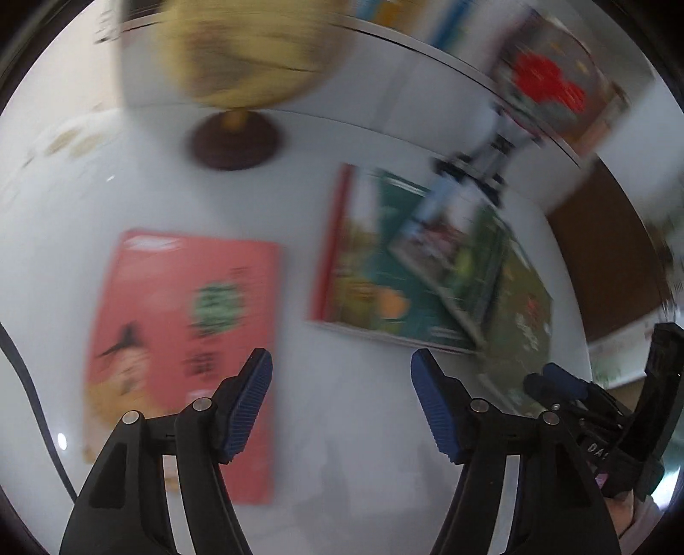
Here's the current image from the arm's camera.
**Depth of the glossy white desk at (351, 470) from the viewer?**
~17.8 cm

